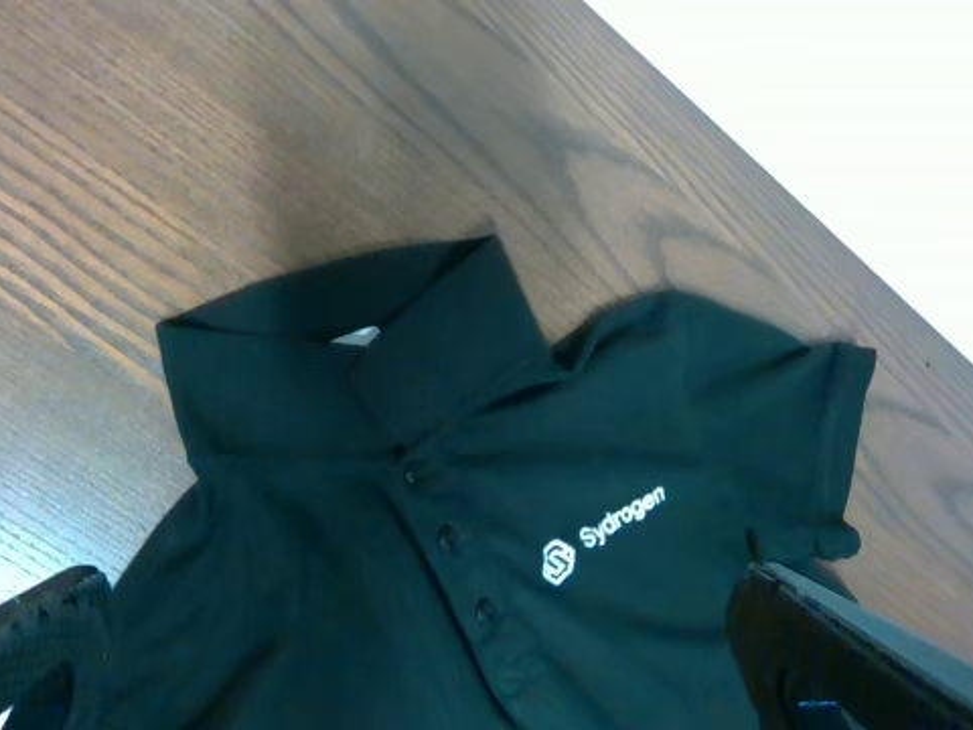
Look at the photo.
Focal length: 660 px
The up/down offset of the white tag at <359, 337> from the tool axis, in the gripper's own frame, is 6.8 centimeters down.
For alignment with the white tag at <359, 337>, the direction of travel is left.
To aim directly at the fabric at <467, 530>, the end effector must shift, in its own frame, down.
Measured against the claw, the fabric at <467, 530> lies right.
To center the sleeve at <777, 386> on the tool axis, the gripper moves 23.3 centimeters right and 13.0 centimeters down.
